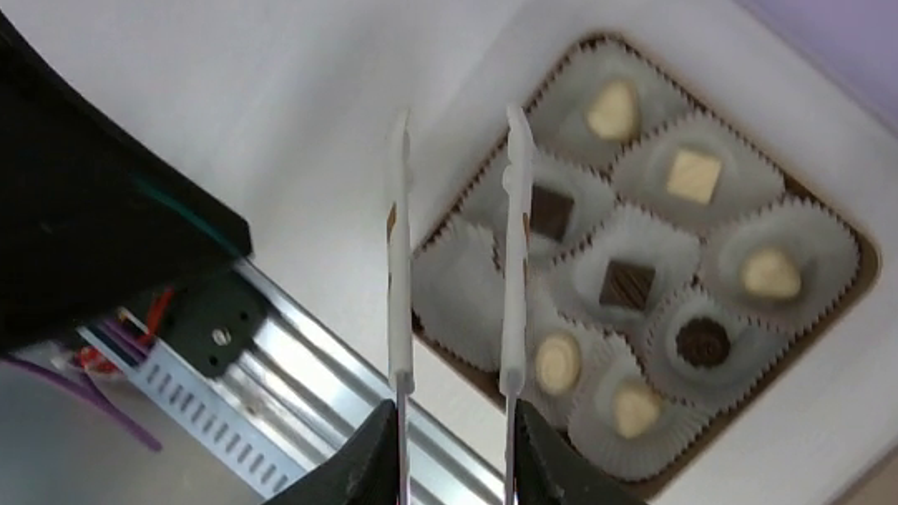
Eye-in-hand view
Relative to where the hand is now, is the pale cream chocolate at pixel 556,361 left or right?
Right, no doubt.
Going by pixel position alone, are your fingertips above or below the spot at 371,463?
The fingertips appear above the spot at 371,463 in the image.
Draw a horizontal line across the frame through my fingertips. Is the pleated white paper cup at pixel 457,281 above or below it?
The pleated white paper cup at pixel 457,281 appears above the fingertips in the frame.
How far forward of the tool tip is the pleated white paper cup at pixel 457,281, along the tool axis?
Something like 19.1 centimetres.
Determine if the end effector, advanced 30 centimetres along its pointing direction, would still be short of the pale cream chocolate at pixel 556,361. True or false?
false
